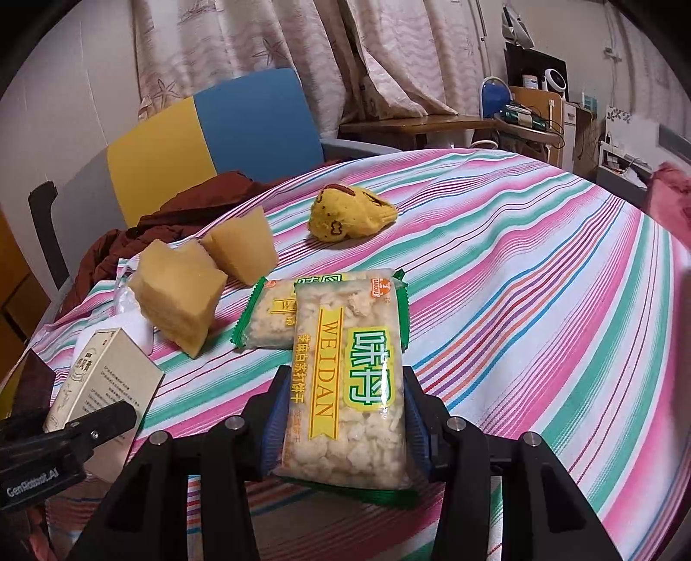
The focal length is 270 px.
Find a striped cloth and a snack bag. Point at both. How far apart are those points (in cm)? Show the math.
Striped cloth: at (545, 291), depth ≈ 14.6 cm
Snack bag: at (346, 421), depth ≈ 9.4 cm
Offset across the image ≈ 14.9 cm
Depth offset = 14.6 - 9.4 = 5.2 cm
Total distance = √(offset across the image² + depth offset²) = √(14.9² + 5.2²) = 15.8 cm
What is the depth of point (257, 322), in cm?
16.1
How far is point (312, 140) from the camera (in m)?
0.79
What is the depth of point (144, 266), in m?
0.13
